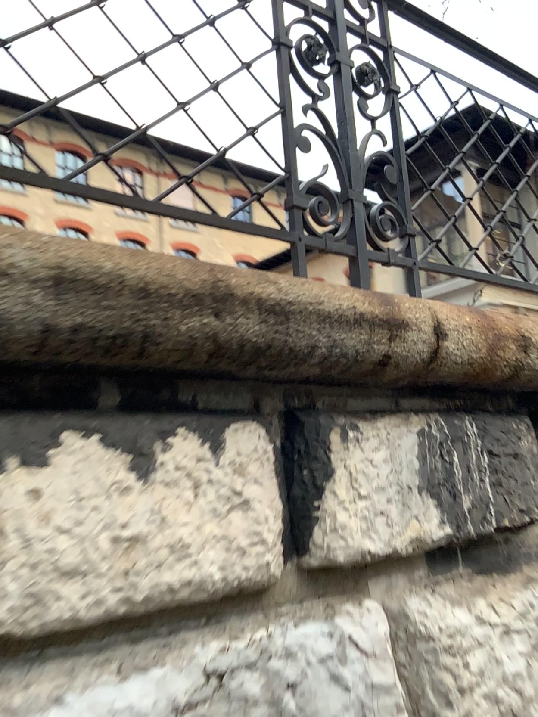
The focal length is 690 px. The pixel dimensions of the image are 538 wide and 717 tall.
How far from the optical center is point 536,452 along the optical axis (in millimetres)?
1973

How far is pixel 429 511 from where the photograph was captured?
61.3 inches

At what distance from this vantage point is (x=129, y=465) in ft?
3.69

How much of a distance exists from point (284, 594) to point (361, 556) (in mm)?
174

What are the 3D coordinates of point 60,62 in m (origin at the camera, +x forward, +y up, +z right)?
(1.32, 0.56, -0.40)

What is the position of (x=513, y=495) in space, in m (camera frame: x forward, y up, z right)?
(1.78, -0.35, 0.63)

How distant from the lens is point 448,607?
1509mm

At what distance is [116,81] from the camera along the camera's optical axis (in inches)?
54.8

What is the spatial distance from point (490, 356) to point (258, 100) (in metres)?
0.82

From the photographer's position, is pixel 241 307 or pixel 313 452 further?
pixel 313 452

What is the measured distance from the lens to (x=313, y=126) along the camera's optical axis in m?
1.72

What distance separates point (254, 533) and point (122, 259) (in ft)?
1.78

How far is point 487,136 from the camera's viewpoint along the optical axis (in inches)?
88.0

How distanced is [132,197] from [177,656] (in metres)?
0.82

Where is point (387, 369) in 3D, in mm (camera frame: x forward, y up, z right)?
(1475, -22, 252)

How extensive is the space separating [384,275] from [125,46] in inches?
32.2

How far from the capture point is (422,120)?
6.65 ft

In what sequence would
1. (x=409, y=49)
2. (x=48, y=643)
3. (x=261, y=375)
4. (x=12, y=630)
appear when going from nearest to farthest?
(x=12, y=630)
(x=48, y=643)
(x=261, y=375)
(x=409, y=49)

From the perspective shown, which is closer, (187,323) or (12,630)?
(12,630)

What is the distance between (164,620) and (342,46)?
148 centimetres

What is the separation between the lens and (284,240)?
1581mm

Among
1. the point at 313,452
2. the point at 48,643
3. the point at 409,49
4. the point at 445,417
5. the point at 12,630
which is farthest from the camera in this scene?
the point at 409,49
